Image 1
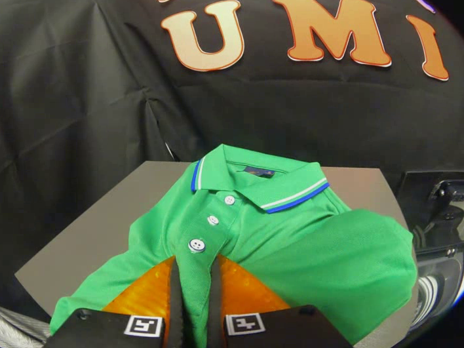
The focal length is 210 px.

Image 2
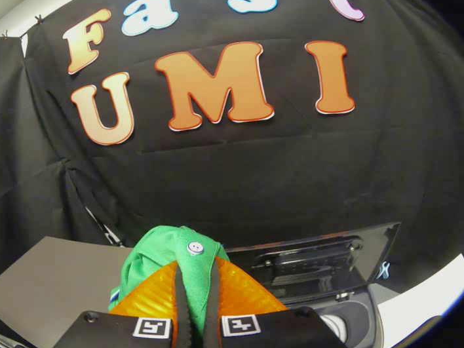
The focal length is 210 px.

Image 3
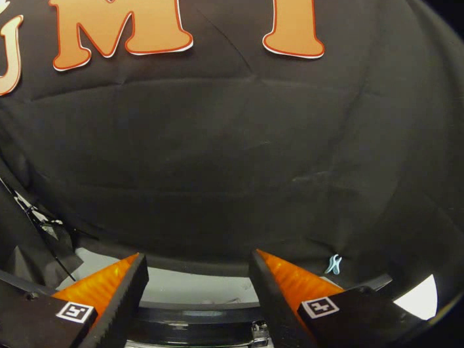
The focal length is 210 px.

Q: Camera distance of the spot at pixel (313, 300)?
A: approximately 78 mm
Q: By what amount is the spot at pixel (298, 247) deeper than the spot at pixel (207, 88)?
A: approximately 410 mm
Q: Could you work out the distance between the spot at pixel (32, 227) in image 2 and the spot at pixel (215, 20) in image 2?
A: approximately 1259 mm
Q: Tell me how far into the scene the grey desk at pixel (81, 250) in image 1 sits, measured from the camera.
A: approximately 192 mm
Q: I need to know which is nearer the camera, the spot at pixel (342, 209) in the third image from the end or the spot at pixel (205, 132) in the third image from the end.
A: the spot at pixel (342, 209) in the third image from the end
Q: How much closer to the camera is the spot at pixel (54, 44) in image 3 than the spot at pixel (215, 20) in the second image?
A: 269 mm
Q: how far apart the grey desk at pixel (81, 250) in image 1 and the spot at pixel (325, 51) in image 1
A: approximately 836 mm
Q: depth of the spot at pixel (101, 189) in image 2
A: approximately 956 mm
